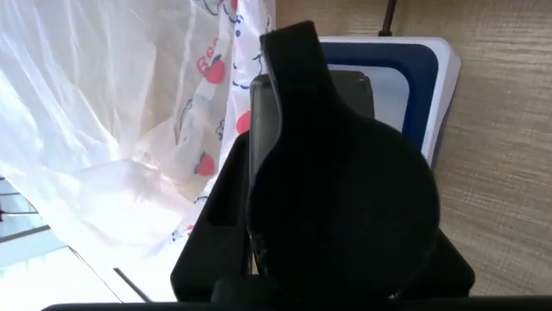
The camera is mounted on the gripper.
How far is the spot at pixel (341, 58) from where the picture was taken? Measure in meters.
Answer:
The spot at pixel (341, 58) lies at roughly 0.165m from the camera.
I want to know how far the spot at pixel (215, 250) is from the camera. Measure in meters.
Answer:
In camera coordinates, the spot at pixel (215, 250) has a depth of 0.075m.
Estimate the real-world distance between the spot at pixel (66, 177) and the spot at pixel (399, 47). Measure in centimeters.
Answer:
The spot at pixel (399, 47) lies at a distance from the spot at pixel (66, 177) of about 28.2cm.
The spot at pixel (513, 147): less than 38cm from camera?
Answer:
yes
